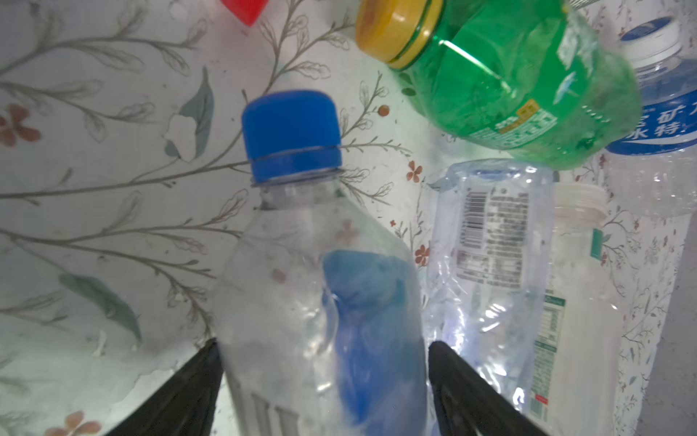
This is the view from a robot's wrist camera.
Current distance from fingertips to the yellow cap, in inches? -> 5 inches
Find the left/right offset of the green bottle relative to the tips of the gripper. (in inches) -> 3 inches to the right
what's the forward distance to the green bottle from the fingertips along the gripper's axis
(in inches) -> 2 inches
